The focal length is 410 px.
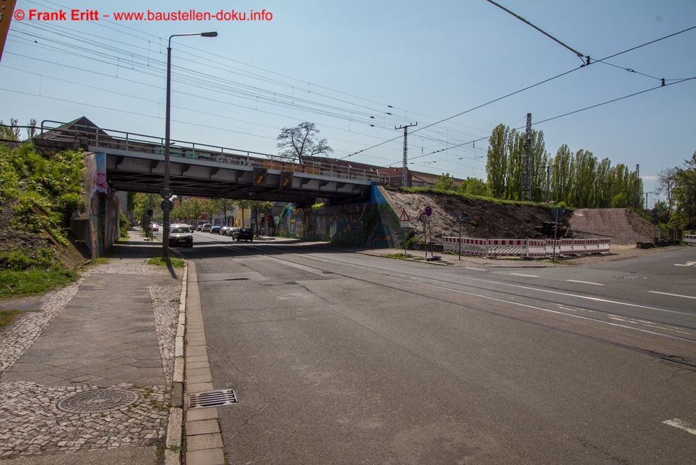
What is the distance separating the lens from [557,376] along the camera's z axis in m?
4.87

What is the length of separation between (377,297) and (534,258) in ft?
56.9

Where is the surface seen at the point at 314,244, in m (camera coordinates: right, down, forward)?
(-3.32, 1.16, 40.75)

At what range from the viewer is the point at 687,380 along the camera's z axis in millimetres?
4840

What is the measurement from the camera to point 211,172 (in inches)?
1138

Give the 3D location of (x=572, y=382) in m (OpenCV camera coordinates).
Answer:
(2.55, 1.70, 4.70)

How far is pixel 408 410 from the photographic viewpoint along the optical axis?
395cm

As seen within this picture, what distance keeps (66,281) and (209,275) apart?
5.25 meters

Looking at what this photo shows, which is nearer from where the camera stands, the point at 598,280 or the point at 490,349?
the point at 490,349

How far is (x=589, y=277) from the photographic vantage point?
16.2 metres

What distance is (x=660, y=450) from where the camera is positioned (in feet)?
10.7

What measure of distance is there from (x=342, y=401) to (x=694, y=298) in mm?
11715

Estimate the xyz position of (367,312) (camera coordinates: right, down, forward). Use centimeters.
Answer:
(40, 163, 844)

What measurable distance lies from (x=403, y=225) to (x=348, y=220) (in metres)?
15.2

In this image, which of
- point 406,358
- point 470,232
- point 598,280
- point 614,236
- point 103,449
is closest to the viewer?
point 103,449

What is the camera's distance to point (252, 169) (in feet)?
98.3

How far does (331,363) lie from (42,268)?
965 cm

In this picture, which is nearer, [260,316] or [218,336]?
[218,336]

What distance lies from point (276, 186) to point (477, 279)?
2091 centimetres

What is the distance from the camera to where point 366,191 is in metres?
37.0

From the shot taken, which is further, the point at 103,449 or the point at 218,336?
the point at 218,336

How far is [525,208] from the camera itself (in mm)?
44250

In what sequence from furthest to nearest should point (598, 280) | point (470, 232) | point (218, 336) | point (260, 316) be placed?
point (470, 232) > point (598, 280) > point (260, 316) > point (218, 336)
